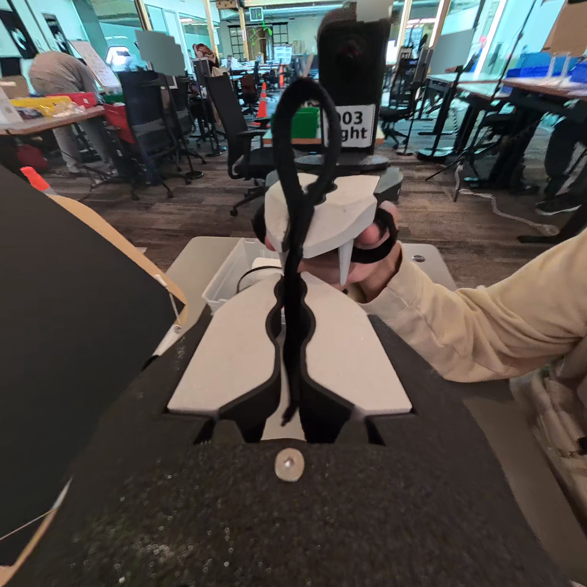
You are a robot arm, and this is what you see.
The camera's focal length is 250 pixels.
pixel (98, 113) z-depth: 2.23 m.
more distant: pixel (196, 86) or pixel (14, 156): Pixel (196, 86).
shallower of pixel (468, 186) and pixel (99, 231): Pixel (99, 231).
pixel (424, 193) compared to pixel (345, 14), nearer: Pixel (345, 14).
point-to-point distance pixel (98, 113)–pixel (196, 86): 1.95 m.
range pixel (468, 186) to pixel (345, 14): 3.30 m.
